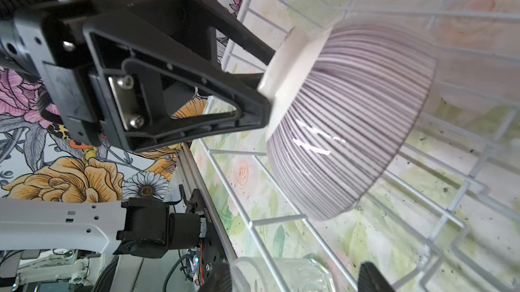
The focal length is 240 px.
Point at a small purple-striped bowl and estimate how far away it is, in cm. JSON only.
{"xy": [348, 118], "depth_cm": 9.0}
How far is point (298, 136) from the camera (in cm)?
9.9
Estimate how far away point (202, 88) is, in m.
0.12
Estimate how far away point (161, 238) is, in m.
0.40
